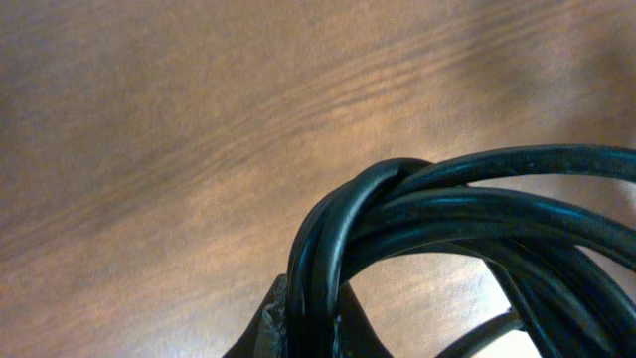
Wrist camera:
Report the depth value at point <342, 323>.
6.6 centimetres
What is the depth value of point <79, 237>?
28.6 centimetres
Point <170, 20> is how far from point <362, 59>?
17.9 centimetres
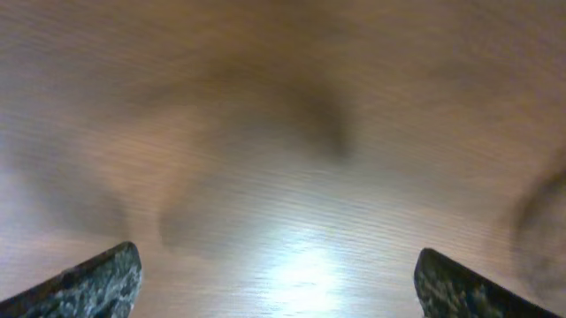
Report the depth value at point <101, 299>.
7.5 centimetres
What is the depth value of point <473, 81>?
12.1 centimetres
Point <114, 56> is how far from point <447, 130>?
13.0 centimetres
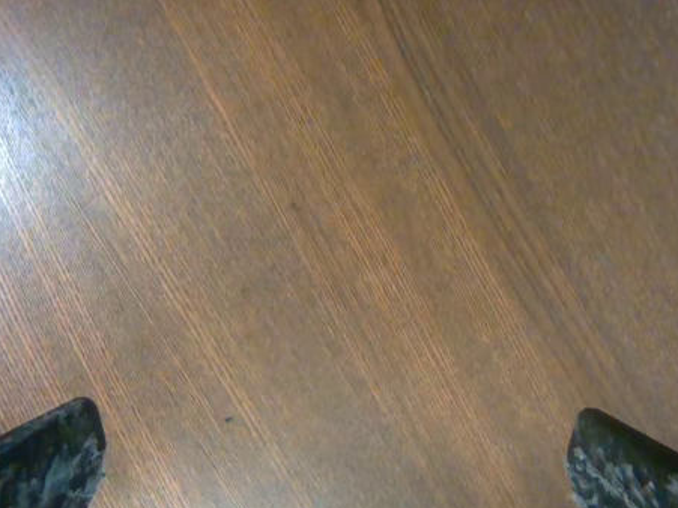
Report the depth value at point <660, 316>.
29.3 centimetres
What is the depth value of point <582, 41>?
29.4 centimetres
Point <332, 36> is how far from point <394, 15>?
3.9 centimetres
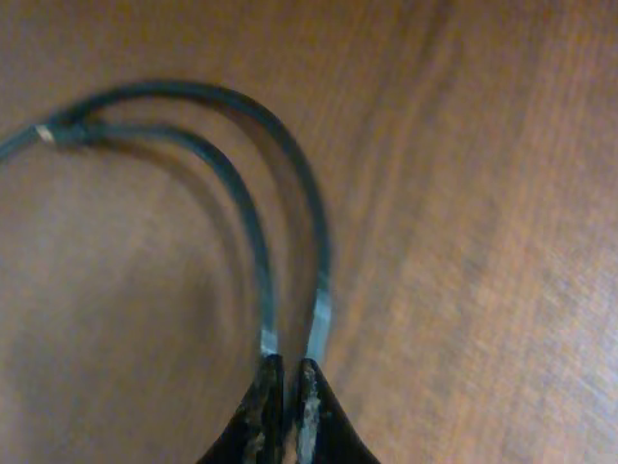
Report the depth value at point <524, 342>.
11.0 centimetres
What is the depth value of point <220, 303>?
14.6 centimetres
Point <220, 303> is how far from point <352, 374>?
5.2 centimetres
